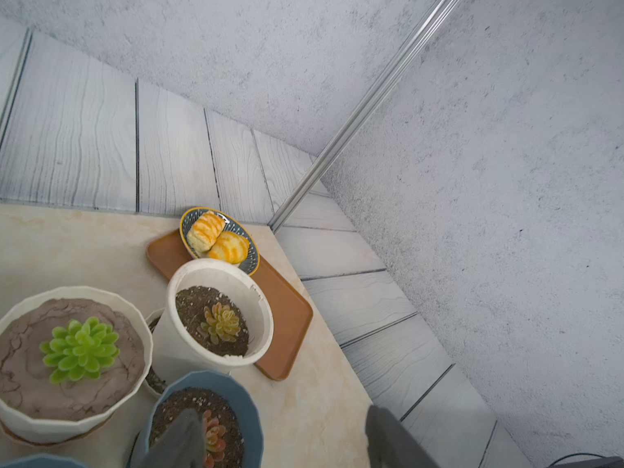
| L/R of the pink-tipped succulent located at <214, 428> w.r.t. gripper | left |
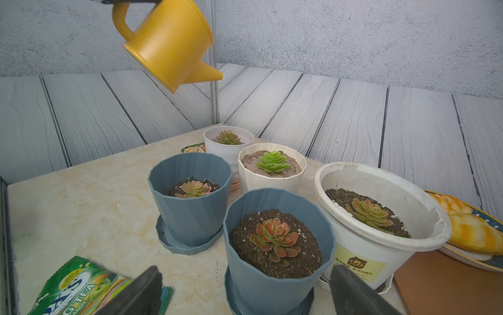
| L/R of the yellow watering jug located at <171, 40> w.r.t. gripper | left |
